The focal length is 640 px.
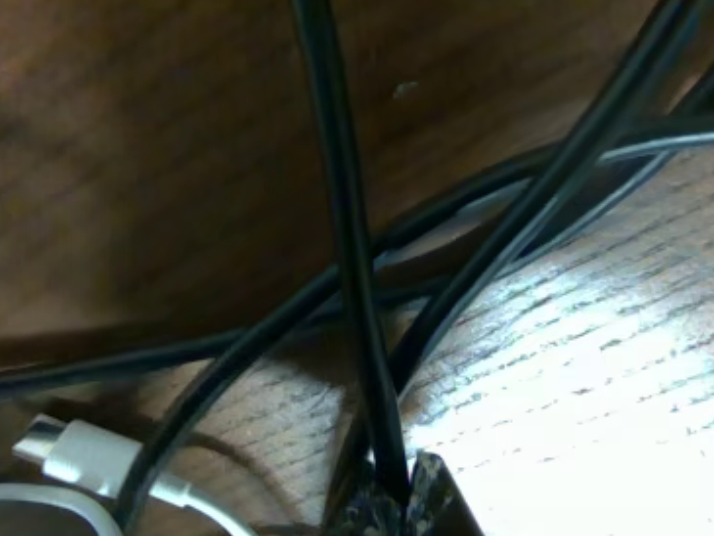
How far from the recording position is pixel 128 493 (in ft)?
0.372

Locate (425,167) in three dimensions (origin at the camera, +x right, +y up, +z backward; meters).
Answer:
(0.010, 0.015, -0.093)

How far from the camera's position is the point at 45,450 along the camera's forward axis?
0.115 meters

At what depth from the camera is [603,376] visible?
0.332 ft

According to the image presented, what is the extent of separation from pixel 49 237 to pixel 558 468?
9.3 centimetres

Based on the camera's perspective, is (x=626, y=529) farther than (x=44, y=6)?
Yes

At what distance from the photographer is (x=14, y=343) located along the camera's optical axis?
110 millimetres

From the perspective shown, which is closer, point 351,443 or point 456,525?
point 456,525

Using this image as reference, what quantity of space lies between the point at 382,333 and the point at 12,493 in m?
0.082

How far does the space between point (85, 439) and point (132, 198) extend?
0.046 meters

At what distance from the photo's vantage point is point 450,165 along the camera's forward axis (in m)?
0.092

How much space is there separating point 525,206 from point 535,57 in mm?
20

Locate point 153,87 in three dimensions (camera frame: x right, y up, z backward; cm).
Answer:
(-2.9, 2.6, -9.3)

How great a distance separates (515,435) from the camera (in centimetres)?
10.7

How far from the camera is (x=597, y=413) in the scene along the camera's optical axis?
0.341 ft

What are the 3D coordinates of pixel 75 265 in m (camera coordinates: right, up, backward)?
(-0.045, 0.000, -0.104)

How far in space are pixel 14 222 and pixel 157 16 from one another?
0.132 ft

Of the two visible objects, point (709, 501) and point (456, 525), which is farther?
point (709, 501)

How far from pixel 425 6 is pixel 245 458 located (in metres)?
0.081

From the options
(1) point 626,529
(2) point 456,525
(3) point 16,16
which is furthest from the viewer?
(1) point 626,529

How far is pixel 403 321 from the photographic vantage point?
100 mm

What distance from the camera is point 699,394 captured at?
101 millimetres

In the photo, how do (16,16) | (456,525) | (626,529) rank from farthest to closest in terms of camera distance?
(626,529)
(16,16)
(456,525)
